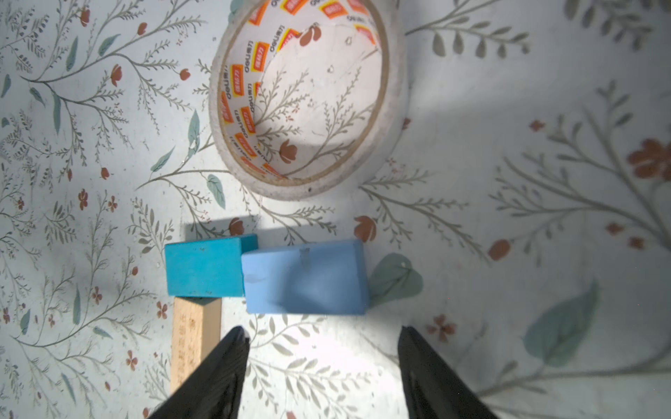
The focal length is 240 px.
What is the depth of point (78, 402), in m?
0.21
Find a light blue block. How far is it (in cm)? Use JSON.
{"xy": [305, 278], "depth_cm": 10.8}
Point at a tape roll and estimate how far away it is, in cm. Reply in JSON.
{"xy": [308, 98], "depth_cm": 12.3}
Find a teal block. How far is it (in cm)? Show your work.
Pixel: (203, 266)
Edges: (210, 240), (215, 297)
Apparent size = √((215 - 210)² + (297 - 240)²) = 57 px
True size ≈ 3.0 cm
Depth = focal length · true size / apparent size = 240 · 3.0 / 57 = 12.6 cm
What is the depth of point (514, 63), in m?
0.09
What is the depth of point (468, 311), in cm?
9.6
